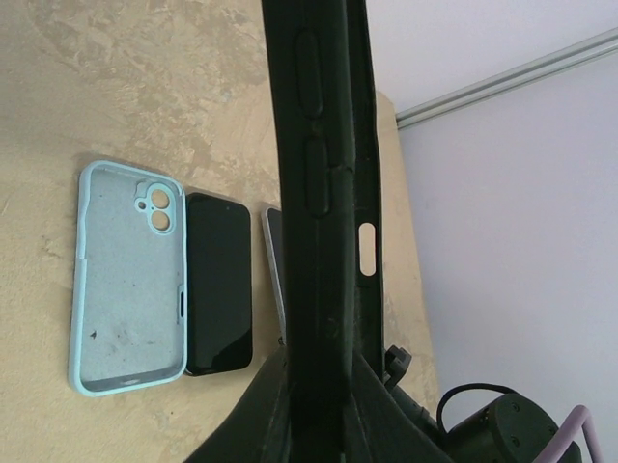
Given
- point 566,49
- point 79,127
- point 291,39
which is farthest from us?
point 566,49

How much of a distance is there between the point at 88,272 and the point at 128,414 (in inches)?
3.80

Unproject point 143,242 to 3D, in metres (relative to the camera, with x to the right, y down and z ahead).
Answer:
(-0.121, 0.007, 0.273)

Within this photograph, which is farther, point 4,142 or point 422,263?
point 422,263

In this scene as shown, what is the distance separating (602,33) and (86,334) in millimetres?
855

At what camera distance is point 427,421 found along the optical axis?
1.005 ft

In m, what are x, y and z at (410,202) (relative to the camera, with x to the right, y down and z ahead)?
(0.220, -0.067, 0.828)

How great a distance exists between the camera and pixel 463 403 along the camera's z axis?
2.405ft

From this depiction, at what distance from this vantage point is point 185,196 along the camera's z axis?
314 millimetres

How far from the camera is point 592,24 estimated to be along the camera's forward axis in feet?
2.005

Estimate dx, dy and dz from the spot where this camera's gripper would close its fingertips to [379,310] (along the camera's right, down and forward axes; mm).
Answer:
(22, -7, 33)

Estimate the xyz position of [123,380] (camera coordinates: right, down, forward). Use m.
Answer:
(-0.121, 0.096, 0.242)

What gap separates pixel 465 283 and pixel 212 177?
58.6cm

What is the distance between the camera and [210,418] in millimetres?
293

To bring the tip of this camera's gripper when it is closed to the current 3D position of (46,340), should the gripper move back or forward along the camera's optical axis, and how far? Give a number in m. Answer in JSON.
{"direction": "forward", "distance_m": 0.120}

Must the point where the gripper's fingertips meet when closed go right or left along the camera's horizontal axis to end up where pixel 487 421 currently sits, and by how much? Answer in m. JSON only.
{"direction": "right", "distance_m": 0.117}

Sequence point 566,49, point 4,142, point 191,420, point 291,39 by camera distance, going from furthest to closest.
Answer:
point 566,49 > point 191,420 > point 4,142 > point 291,39

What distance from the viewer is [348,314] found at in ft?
0.203

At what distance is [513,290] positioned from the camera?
69.8cm

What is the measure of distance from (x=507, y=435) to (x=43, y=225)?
317mm

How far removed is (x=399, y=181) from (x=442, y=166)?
12.8 cm

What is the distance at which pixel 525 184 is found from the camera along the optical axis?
70.3 centimetres

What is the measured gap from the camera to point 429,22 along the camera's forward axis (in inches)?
22.46

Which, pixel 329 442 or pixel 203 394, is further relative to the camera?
pixel 203 394

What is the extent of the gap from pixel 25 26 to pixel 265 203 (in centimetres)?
23.1

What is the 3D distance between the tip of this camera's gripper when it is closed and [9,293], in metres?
0.200
